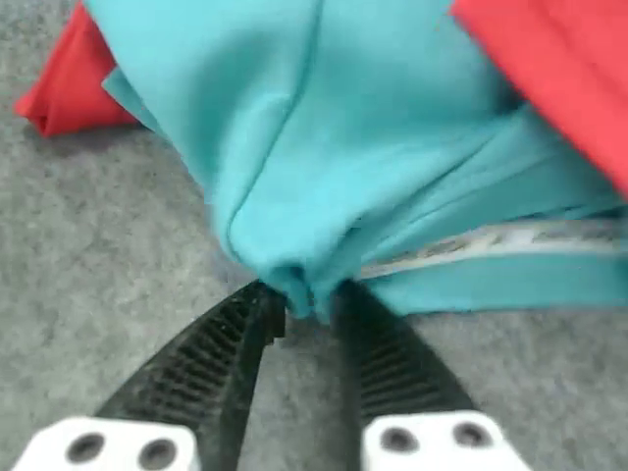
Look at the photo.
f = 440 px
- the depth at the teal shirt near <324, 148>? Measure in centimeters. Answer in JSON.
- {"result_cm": 12.5}
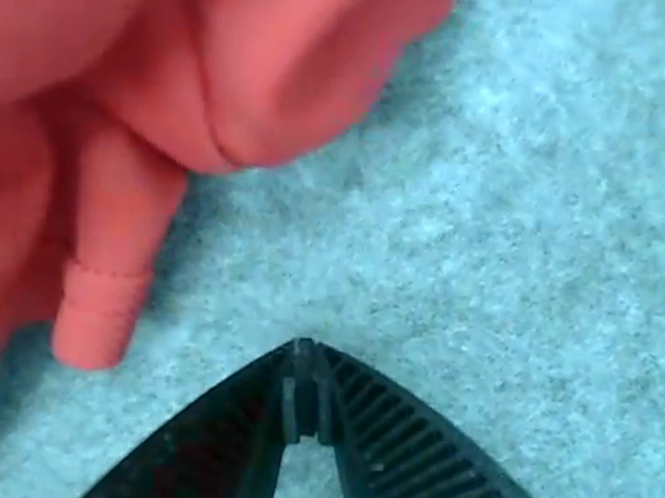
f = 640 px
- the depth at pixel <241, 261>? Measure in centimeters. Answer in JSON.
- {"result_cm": 13.0}
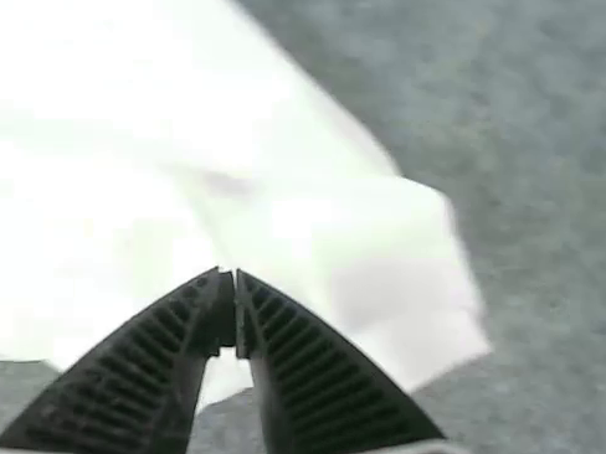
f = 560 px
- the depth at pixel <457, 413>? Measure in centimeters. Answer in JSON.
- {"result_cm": 21.1}
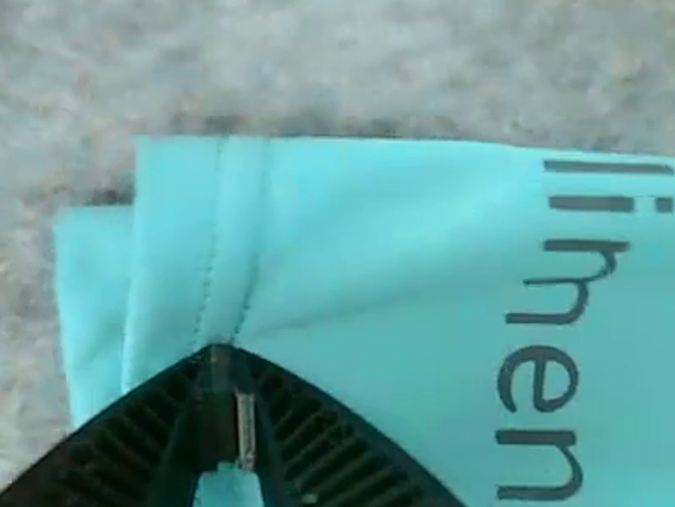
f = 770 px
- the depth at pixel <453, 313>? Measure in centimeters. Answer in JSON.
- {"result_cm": 12.9}
